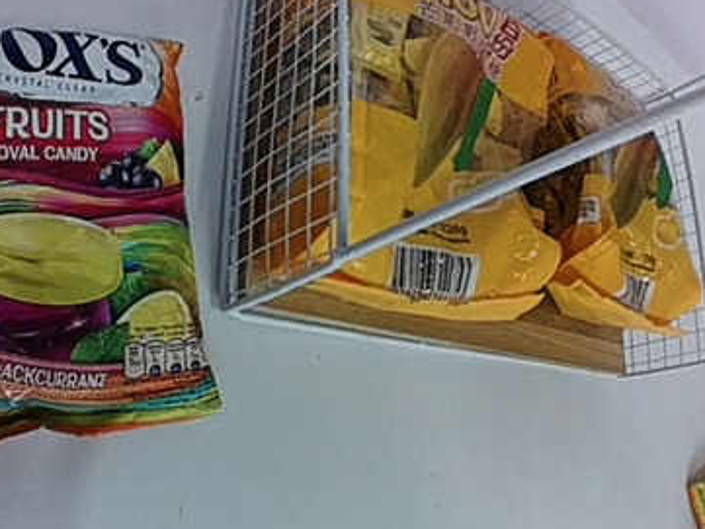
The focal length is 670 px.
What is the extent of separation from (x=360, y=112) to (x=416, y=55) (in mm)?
46

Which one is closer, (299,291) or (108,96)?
(108,96)

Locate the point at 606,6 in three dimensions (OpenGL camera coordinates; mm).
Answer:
(257, 264, -611)

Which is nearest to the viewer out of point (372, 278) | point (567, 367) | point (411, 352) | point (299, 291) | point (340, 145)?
point (340, 145)

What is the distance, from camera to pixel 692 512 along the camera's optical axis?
1.576 ft

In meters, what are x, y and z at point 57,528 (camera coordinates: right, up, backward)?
(-0.104, -0.091, -0.205)

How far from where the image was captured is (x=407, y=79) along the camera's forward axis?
0.833 ft

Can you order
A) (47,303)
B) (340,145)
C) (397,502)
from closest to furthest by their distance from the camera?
(47,303) < (340,145) < (397,502)

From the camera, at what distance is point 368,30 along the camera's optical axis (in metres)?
0.252

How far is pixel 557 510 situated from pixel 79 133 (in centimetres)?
33.0

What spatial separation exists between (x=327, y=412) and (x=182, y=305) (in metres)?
0.089

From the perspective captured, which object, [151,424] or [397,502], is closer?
[151,424]

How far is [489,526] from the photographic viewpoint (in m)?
0.331

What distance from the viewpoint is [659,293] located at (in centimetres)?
36.3

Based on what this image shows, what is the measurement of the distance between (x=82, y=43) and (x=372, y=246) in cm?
12.9

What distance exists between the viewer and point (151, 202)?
22.7 centimetres

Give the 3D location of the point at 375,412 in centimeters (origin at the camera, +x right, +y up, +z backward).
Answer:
(1.1, -6.9, -30.4)

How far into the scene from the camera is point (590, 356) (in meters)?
0.409

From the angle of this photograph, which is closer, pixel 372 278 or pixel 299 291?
pixel 372 278

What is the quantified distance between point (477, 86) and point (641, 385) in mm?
290

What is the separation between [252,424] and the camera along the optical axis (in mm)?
264

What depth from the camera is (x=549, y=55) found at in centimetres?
33.2

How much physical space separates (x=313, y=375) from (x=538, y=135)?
0.166m
